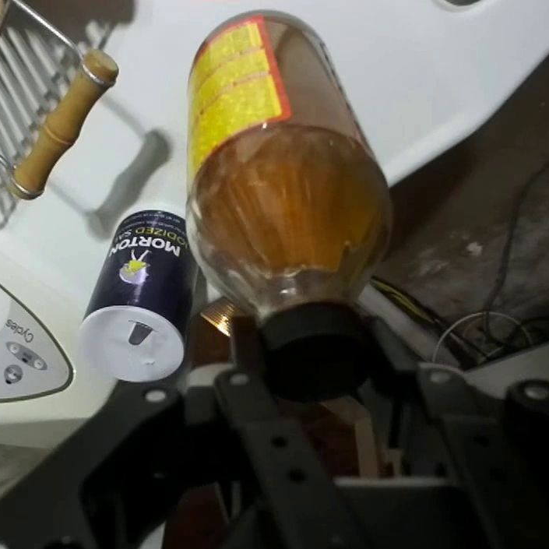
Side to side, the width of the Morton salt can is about 0.08 metres.
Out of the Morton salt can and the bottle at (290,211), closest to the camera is the bottle.
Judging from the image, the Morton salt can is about 0.15 metres long.
